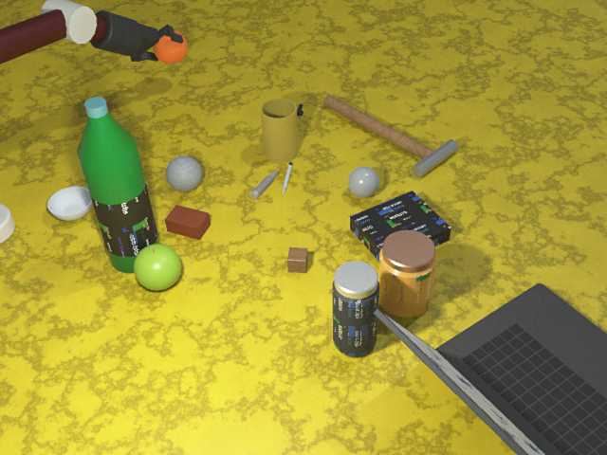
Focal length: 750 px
Let me know the depth of the mug near 280,130. I need it in cm.
140.3 cm
between the surface at 440,244 and the jar near 355,308 which is further from camera
the surface at 440,244
Taking the bottle near 116,186 as the reference, how far behind it is the hammer near 395,137 in depth in cm?
34.1 cm
The surface at 472,380 — depth in cm?
106.6 cm
Distance between the surface at 440,244 and the mug near 280,130 please
I need it in cm.
36.9 cm
How much distance separates the camera from the surface at 360,251 in cm?
127.5 cm
is the surface at 7,300 closer than 300 cm to the camera
True or false?
true
